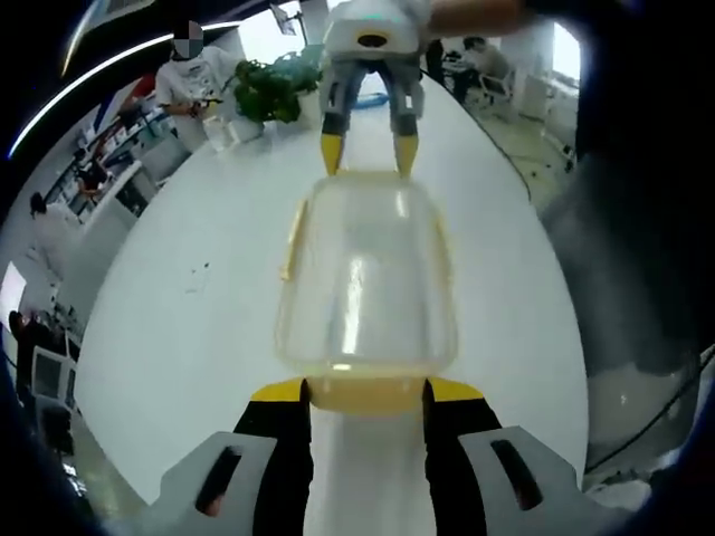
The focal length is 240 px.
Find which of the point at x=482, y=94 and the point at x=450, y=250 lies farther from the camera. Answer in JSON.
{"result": "point at x=482, y=94"}
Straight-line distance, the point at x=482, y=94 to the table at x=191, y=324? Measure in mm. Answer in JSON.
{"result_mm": 3656}
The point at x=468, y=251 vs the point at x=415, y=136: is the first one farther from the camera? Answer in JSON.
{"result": true}
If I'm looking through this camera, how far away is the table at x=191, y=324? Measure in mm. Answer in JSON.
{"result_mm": 295}
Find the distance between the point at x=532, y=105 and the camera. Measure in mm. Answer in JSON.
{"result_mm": 2084}
